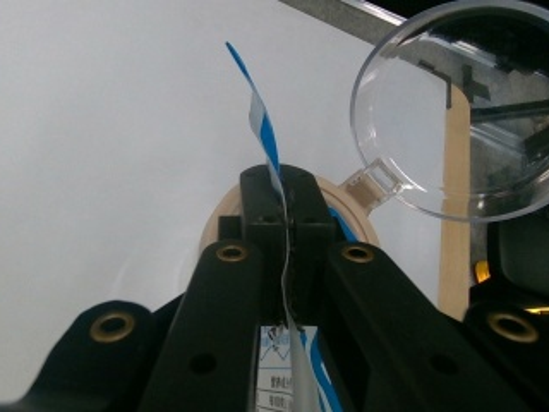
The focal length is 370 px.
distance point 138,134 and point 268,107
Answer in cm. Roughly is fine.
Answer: The real-world distance between point 138,134 and point 268,107 is approximately 10 cm.
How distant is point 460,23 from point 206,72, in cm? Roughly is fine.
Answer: Point 460,23 lies at a distance from point 206,72 of about 20 cm.
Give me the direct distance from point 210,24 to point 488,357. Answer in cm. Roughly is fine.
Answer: The distance of point 210,24 from point 488,357 is about 32 cm.
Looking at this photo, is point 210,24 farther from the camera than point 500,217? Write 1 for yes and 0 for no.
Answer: 1
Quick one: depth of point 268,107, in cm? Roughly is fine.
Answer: In this image, the depth of point 268,107 is roughly 30 cm.
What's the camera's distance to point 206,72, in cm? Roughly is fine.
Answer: Seen from the camera, point 206,72 lies at a depth of 29 cm.
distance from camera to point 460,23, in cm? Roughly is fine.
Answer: The estimated depth of point 460,23 from the camera is 13 cm.
